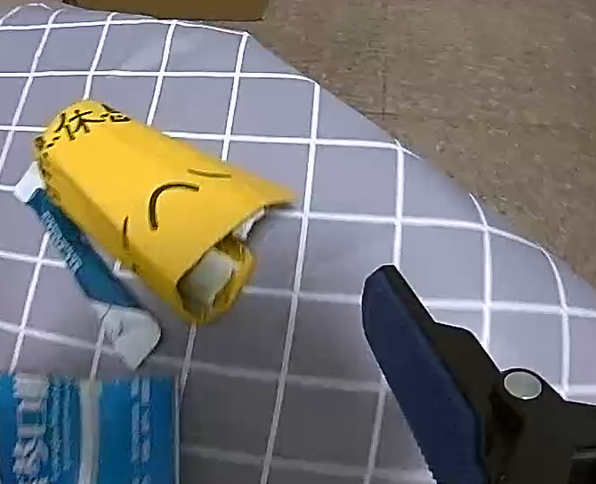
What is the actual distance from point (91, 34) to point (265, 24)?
2.976 feet

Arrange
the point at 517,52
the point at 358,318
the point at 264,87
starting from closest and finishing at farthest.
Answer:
the point at 358,318, the point at 264,87, the point at 517,52

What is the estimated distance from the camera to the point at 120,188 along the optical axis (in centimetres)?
18.2

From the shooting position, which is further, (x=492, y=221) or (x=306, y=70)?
(x=306, y=70)

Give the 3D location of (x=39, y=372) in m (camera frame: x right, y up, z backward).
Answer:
(-0.106, -0.060, -0.213)

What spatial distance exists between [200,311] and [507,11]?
1.138m

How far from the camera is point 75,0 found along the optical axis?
1.099 m

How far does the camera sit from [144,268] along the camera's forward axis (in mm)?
178

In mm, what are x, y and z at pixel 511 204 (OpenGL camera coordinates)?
(393, 52, -950)

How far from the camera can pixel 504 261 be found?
216 mm

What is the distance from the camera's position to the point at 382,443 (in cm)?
19.8

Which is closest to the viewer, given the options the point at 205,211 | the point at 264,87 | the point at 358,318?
the point at 205,211

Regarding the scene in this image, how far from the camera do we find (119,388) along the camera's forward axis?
206 mm

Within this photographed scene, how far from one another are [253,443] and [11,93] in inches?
8.47

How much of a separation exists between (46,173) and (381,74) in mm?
937

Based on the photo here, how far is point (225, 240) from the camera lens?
0.181 m

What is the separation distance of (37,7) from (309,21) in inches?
35.25

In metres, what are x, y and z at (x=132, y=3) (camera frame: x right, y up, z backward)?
(-0.351, 0.515, -1.066)

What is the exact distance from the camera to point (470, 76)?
103.2 cm

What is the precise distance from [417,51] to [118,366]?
3.284ft

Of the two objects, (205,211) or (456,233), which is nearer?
(205,211)

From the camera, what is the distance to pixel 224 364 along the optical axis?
21.1cm

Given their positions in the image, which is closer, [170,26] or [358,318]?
[358,318]
